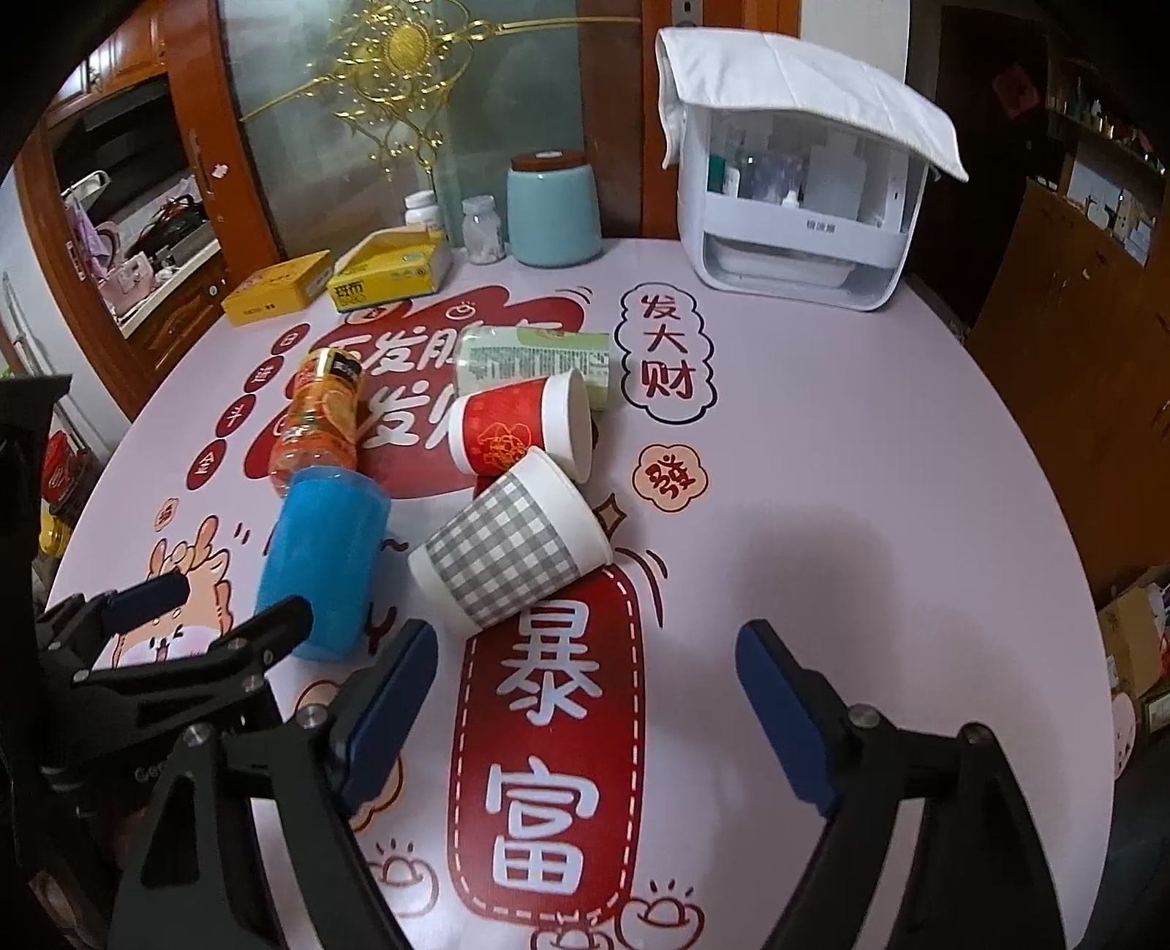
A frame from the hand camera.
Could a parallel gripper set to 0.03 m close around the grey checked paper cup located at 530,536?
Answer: nope
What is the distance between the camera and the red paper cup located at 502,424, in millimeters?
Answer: 247 mm
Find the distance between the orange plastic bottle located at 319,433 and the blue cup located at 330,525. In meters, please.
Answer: 0.079 m
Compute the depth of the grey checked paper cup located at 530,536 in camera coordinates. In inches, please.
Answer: 7.8 in
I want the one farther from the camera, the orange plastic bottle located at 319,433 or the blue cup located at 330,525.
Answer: the orange plastic bottle
